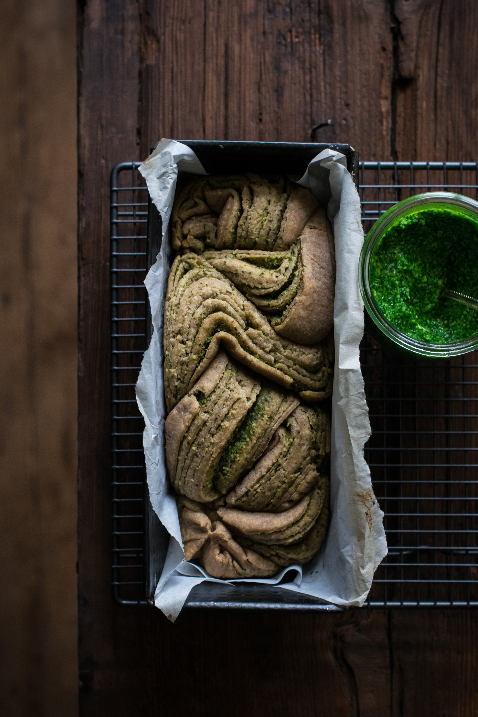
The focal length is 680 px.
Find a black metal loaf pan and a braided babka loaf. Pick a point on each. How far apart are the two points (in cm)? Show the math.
Black metal loaf pan: pixel (154, 530), depth ~ 43.3 cm
Braided babka loaf: pixel (249, 372), depth ~ 43.9 cm
Gap across the image ~ 11.8 cm
Depth gap = 43.9 - 43.3 = 0.6 cm
Straight-line distance = sqrt(gap across the image**2 + depth gap**2) = sqrt(11.8**2 + 0.6**2) = 11.8 cm
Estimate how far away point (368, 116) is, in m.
0.501
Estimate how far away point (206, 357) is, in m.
0.426
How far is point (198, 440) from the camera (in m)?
0.426
